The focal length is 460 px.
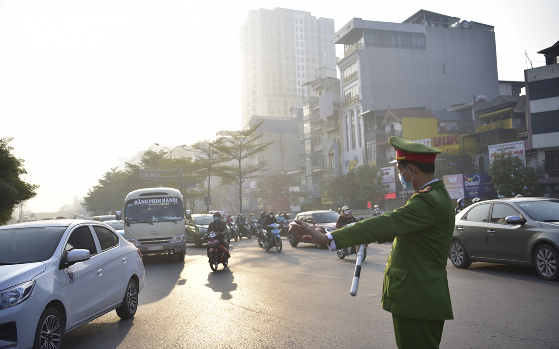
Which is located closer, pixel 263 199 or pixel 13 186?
pixel 13 186

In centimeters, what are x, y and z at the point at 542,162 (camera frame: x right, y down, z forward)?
(2236, -101, 3903)

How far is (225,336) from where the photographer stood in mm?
5785

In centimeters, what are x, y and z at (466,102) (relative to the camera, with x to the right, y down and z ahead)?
(2642, -1019, 6500)

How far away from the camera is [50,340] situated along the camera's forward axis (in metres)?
4.86

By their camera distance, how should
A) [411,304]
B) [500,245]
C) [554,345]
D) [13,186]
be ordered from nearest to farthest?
1. [411,304]
2. [554,345]
3. [500,245]
4. [13,186]

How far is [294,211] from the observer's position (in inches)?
2894

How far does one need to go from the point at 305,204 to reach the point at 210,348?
221ft

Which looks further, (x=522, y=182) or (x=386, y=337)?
(x=522, y=182)

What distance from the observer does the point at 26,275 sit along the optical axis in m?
4.71

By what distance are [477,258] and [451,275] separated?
0.86 metres

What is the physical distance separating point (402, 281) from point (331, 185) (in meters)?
55.2

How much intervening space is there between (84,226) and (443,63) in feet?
216

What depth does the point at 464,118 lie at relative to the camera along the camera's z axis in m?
54.9

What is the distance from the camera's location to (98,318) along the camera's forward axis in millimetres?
7340

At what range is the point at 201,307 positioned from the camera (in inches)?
306

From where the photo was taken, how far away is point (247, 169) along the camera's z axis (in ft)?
164

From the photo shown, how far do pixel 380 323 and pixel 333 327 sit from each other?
0.66 meters

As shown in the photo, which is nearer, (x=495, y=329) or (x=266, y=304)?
(x=495, y=329)

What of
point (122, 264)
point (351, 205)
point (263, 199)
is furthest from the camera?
point (263, 199)

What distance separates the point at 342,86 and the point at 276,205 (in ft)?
74.8

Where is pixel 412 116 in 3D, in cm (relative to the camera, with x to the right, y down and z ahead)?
(1551, -674, 5334)

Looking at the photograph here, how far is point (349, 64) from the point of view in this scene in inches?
2479
